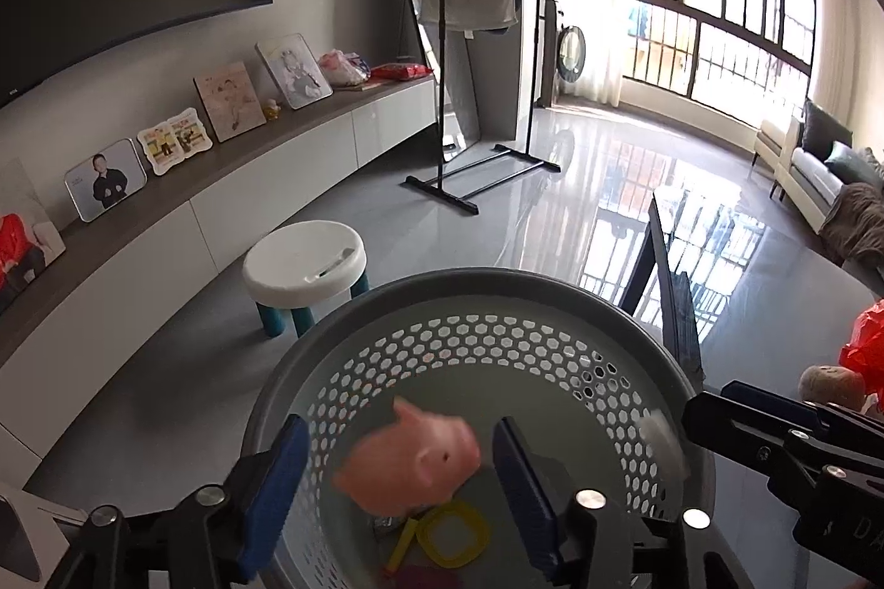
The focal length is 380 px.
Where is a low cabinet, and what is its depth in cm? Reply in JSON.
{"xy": [150, 244], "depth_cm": 56.0}
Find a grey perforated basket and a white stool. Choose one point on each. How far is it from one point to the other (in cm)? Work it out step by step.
Grey perforated basket: at (463, 282), depth ≈ 27.2 cm
White stool: at (306, 264), depth ≈ 72.4 cm
Gap across the image ≈ 24.4 cm
Depth gap = 72.4 − 27.2 = 45.2 cm
Straight-line distance = √(gap across the image² + depth gap²) = √(24.4² + 45.2²) = 51.4 cm
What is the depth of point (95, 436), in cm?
67.4
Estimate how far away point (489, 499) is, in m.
0.385
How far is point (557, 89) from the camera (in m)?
2.303
